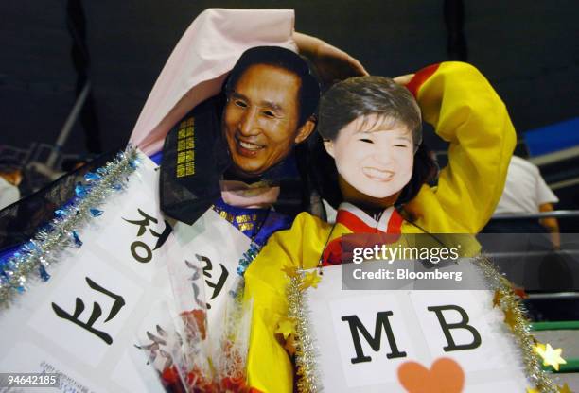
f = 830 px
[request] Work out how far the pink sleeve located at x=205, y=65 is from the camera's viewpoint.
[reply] Its depth is about 1.83 m.
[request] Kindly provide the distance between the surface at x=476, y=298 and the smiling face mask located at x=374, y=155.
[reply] Around 0.36 m, point to point.
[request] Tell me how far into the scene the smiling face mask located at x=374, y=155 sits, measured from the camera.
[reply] It's 1.73 m away.
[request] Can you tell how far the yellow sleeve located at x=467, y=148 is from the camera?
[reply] It's 1.79 m away.
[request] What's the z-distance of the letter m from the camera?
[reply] I'd estimate 1.60 m.
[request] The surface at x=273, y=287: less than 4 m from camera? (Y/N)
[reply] Y
